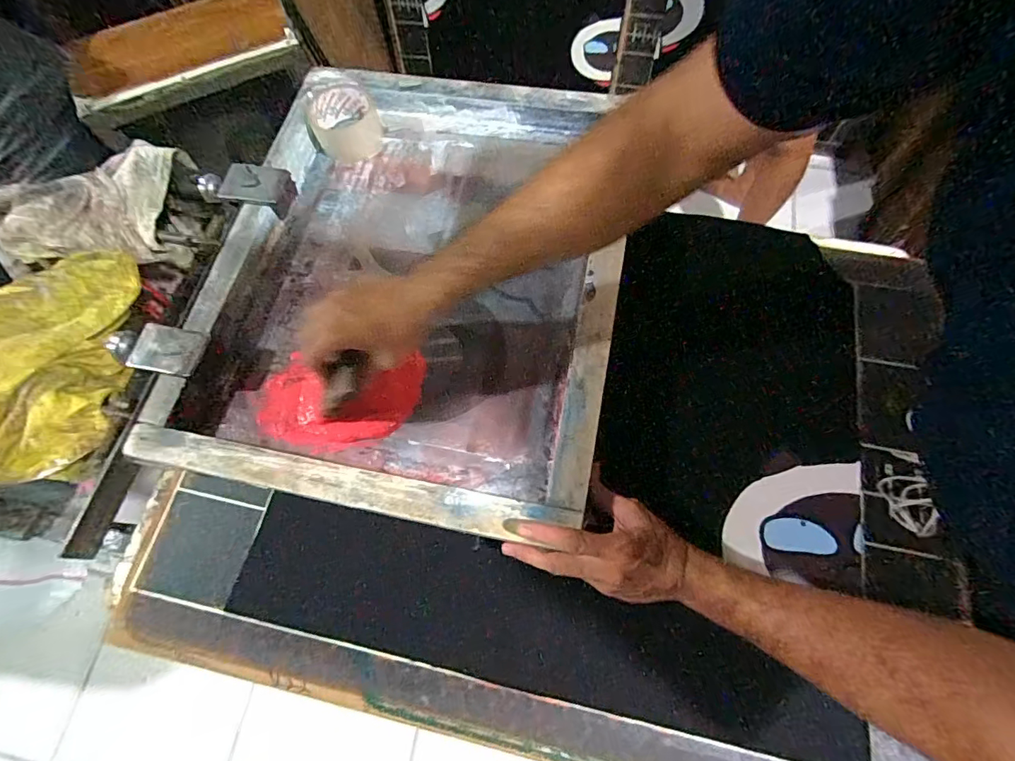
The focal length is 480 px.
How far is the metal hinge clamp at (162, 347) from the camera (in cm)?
52.4
